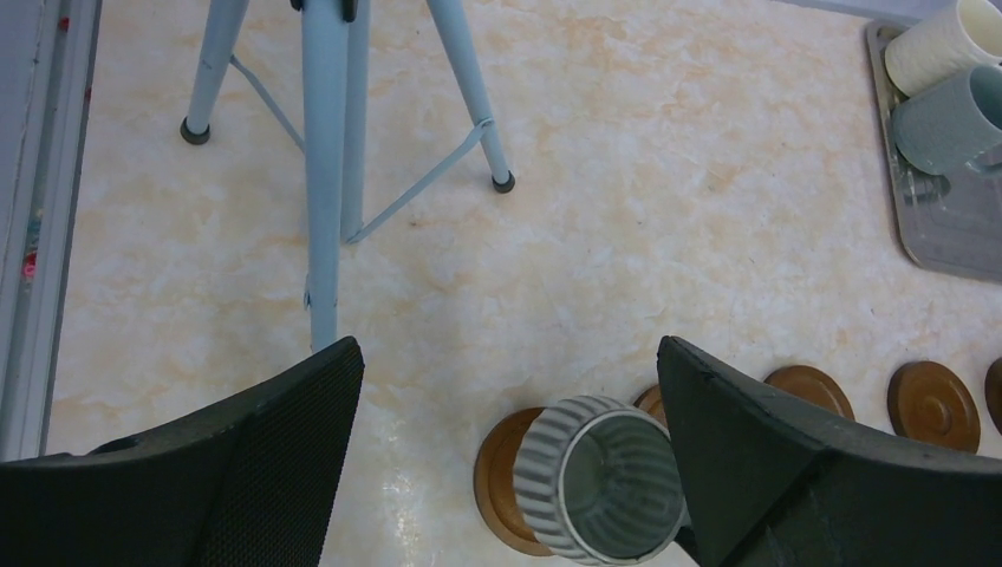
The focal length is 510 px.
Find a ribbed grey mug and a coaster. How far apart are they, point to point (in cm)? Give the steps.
Ribbed grey mug: pixel (948, 121), depth ≈ 57.2 cm
Coaster: pixel (930, 402), depth ≈ 52.6 cm
Gap across the image ≈ 31.4 cm
Depth gap = 57.2 - 52.6 = 4.6 cm
Distance = √(gap across the image² + depth gap²) = √(31.4² + 4.6²) = 31.7 cm
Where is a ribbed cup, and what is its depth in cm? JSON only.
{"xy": [599, 499], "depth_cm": 34.7}
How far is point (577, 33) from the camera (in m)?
0.53
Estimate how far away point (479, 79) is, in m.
0.26
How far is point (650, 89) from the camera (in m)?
0.54
